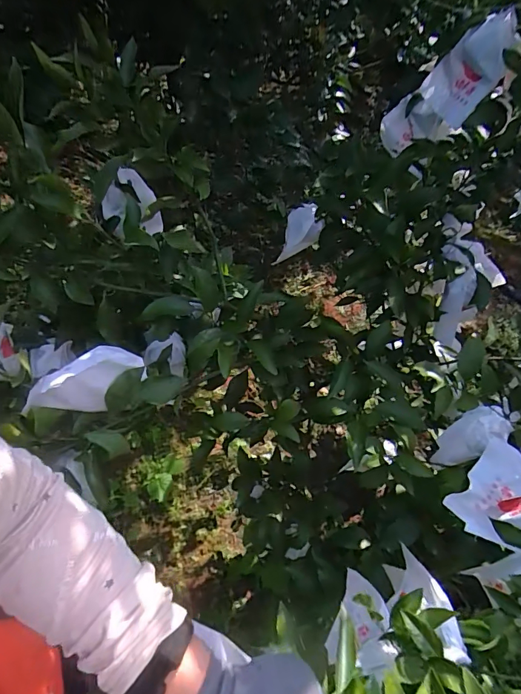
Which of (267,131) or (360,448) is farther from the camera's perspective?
(267,131)

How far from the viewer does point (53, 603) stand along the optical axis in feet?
1.01

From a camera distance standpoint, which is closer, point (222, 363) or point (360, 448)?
point (222, 363)

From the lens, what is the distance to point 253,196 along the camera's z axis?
36.74 inches

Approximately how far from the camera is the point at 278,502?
0.86 m

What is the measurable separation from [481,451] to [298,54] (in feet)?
4.20

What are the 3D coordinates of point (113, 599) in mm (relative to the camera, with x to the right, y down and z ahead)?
(-113, 195, 323)

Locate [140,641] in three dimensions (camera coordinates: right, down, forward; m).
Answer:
(-0.091, 0.223, 0.317)

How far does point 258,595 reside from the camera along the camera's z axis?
3.488ft

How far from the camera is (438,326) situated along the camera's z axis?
0.83 metres

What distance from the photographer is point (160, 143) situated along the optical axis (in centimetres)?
57.7

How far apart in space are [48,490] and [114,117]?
1.686ft

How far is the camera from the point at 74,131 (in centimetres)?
55.9

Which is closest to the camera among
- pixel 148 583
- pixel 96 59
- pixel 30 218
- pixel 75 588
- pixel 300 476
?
pixel 75 588

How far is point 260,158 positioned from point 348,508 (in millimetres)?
744

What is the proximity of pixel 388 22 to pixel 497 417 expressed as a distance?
1.36 metres

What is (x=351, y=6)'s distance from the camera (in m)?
1.23

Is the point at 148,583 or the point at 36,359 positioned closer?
the point at 148,583

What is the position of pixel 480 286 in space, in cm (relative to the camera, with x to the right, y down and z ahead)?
(38.2, -10.5, 72.8)

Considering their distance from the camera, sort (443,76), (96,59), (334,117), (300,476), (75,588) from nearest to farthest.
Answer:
(75,588) < (96,59) < (443,76) < (300,476) < (334,117)

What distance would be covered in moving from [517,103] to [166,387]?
0.69 meters

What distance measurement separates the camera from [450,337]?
857mm

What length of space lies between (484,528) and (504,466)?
0.320 ft
